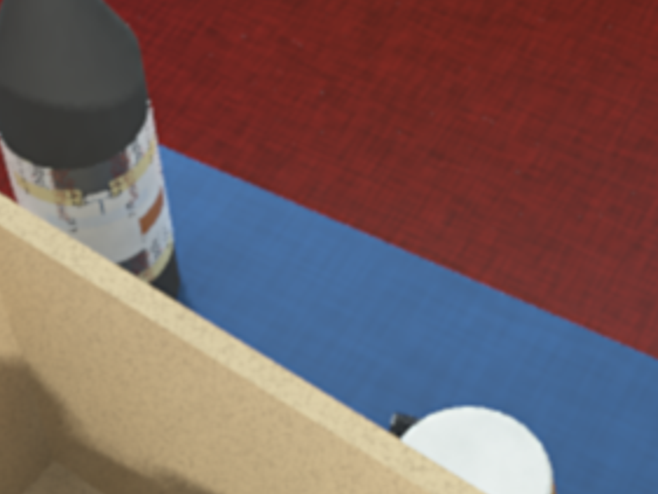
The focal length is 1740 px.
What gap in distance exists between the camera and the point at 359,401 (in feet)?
3.072

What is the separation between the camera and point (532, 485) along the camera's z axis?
78.1cm

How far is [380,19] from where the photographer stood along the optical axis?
2.373 m

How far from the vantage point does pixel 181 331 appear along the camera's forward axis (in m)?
0.702

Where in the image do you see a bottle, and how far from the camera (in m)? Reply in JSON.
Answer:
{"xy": [71, 87], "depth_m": 0.809}
